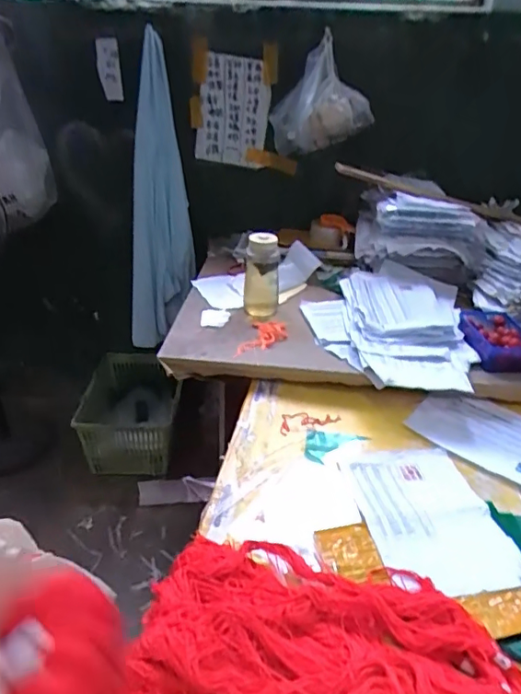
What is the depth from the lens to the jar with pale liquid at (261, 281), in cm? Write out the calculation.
Edges: (263, 232), (260, 320)
True span across the view ≈ 20.2 cm
Span in pixels = √((263 − 260)² + (320 − 232)²) = 88 px
Focal length ≈ 530 px
Distance from the camera = focal length × true span / span in pixels = 530 × 20.2 / 88 = 121.7 cm
